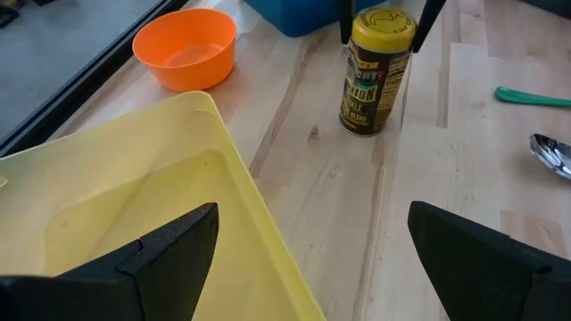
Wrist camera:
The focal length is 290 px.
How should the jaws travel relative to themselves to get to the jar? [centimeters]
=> right by 5.8 cm, up by 4.2 cm and forward by 14.6 cm
